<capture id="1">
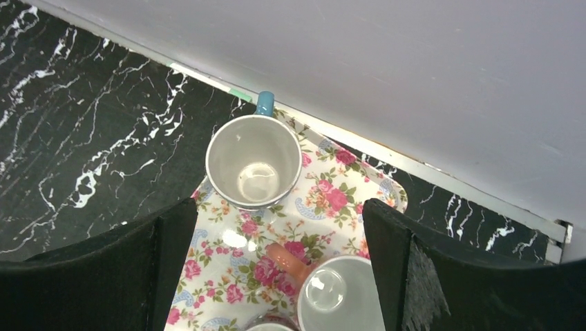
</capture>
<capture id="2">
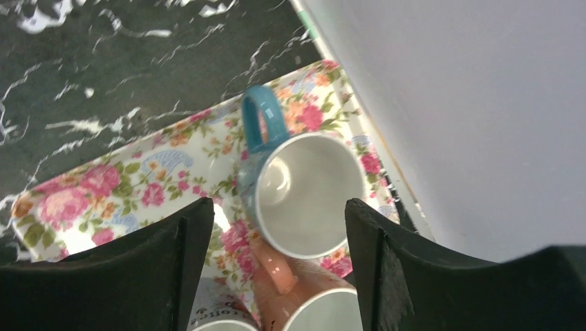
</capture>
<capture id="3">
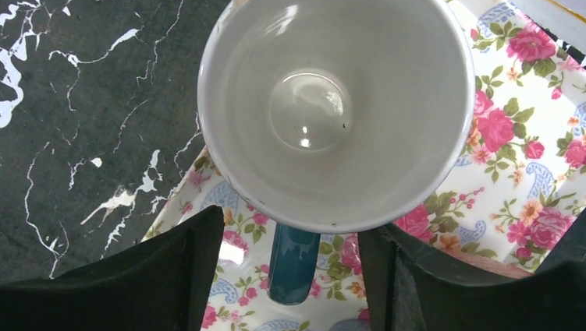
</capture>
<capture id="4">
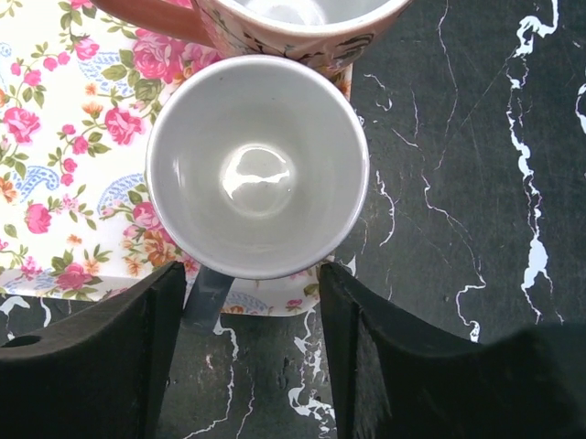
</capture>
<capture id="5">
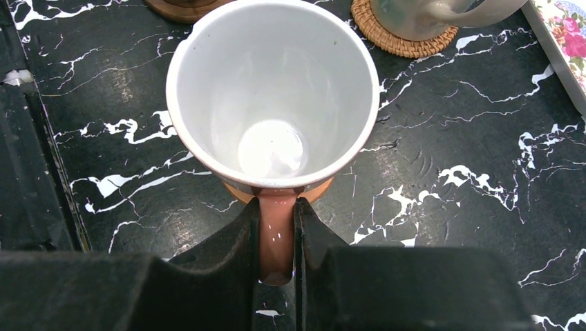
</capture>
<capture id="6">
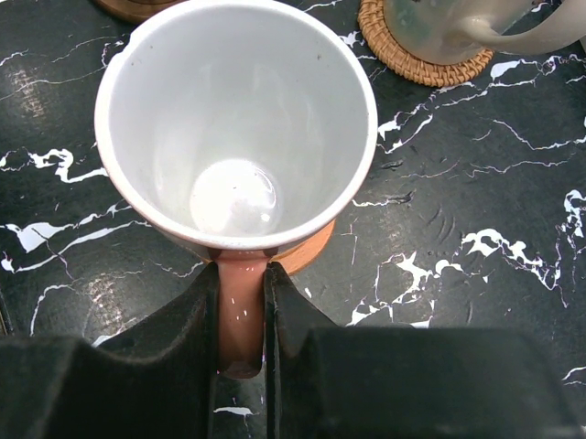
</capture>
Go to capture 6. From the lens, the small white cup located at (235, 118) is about 15.6 cm away.
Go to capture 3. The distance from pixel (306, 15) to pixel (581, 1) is 21.6 cm.
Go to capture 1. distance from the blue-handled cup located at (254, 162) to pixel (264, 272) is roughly 12.4 cm
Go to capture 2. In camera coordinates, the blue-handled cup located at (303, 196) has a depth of 26.1 cm.
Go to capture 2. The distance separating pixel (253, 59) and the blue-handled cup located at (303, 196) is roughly 13.5 cm.
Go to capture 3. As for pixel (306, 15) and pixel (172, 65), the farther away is pixel (172, 65).
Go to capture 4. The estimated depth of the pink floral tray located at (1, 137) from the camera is 19.8 cm.
